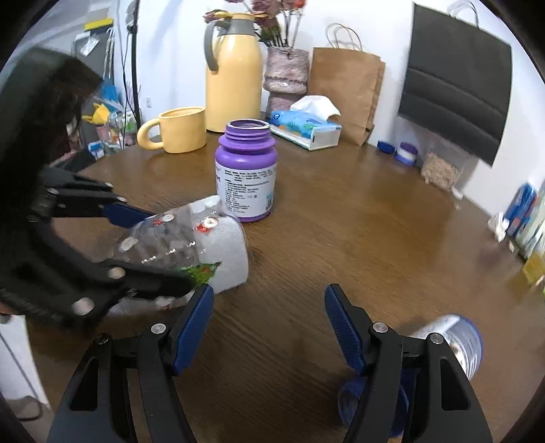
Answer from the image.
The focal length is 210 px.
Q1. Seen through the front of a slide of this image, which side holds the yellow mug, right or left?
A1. left

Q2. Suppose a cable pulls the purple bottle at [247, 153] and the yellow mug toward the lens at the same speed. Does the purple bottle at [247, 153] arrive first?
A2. yes

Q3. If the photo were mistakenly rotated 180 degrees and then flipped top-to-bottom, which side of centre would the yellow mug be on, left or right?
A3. right

